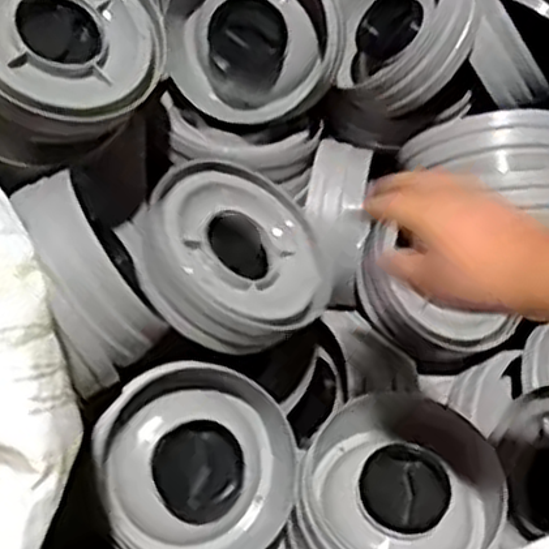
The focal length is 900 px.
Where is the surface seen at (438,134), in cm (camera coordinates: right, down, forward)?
(13.9, -11.8, 75.9)

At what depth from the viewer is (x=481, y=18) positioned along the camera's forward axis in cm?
81.1

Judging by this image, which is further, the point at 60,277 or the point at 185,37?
the point at 185,37

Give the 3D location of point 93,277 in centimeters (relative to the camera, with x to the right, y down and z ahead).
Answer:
(-12.6, 0.2, 63.4)

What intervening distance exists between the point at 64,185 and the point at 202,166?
0.432 ft

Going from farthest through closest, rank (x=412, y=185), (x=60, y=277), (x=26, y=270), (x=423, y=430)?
(x=423, y=430), (x=60, y=277), (x=412, y=185), (x=26, y=270)

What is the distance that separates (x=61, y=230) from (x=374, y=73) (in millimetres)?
367

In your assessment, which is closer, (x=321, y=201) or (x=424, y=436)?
(x=424, y=436)

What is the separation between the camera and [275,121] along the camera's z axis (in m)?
0.83

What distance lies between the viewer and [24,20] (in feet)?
2.20

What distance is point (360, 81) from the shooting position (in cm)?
87.2

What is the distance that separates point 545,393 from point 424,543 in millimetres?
159

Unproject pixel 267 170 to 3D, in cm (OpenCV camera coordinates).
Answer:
(-0.6, -9.5, 81.6)

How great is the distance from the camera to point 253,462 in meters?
0.73

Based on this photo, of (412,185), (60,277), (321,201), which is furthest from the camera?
(321,201)

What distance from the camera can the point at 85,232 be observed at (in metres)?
0.64

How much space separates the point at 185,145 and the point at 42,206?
0.587ft

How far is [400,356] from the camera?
2.739 feet

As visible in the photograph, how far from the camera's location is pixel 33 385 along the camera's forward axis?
0.46 m

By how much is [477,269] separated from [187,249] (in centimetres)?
25.0

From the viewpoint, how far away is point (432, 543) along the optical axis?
691 mm

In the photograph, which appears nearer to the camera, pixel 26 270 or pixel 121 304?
pixel 26 270

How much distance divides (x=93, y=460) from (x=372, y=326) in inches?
11.56
